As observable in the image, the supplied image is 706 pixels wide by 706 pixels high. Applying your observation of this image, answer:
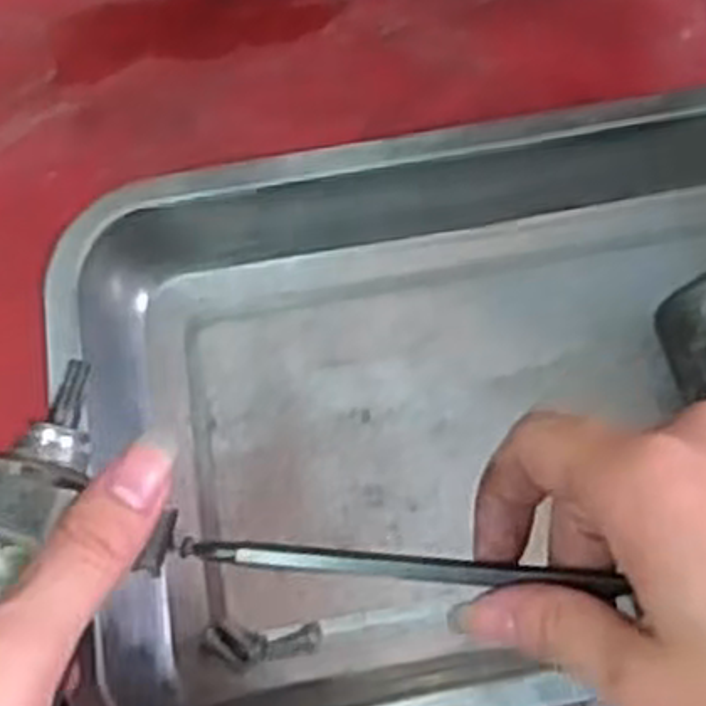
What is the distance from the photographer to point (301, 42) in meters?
0.548

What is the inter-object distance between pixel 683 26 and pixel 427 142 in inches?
5.39

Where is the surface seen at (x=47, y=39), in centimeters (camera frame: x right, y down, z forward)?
(-13.6, -14.1, 56.4)

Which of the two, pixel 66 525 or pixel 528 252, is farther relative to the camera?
pixel 528 252

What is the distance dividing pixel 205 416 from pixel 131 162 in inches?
4.77

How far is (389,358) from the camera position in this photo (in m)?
0.496

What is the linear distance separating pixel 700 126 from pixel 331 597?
0.750ft

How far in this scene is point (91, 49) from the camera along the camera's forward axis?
1.836 ft

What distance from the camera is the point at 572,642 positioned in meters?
0.325

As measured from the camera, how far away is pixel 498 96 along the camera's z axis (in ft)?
1.735

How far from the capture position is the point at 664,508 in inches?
11.75

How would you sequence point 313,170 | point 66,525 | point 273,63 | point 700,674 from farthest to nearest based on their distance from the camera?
1. point 273,63
2. point 313,170
3. point 66,525
4. point 700,674

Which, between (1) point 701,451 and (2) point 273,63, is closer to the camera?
(1) point 701,451

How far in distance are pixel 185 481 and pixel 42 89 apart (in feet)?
0.632

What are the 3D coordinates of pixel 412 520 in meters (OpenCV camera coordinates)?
(0.023, 0.062, 0.476)

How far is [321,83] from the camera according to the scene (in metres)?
0.539

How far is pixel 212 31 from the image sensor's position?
1.821 feet

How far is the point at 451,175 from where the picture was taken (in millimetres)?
490

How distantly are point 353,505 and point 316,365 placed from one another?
5.7 cm

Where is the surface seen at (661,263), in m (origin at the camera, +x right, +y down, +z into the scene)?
(0.125, -0.036, 0.498)

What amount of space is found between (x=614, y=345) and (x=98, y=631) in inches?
8.47

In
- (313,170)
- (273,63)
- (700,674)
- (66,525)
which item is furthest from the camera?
(273,63)

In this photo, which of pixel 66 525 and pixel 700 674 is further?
pixel 66 525
